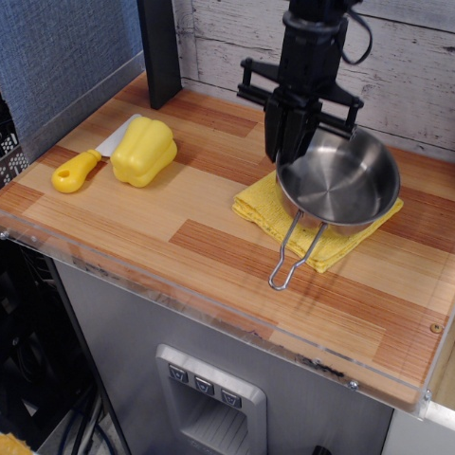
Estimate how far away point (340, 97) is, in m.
0.409
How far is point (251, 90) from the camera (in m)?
0.449
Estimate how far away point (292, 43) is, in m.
0.405
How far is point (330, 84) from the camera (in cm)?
42.7
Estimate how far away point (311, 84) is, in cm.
41.3
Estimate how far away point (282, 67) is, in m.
0.418
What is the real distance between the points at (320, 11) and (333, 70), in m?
0.059
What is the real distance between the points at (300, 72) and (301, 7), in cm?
4.4
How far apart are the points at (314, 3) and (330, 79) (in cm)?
6.7
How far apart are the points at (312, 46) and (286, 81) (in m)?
0.033
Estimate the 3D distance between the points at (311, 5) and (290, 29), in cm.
2.3
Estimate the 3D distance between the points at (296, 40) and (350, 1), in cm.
4.4
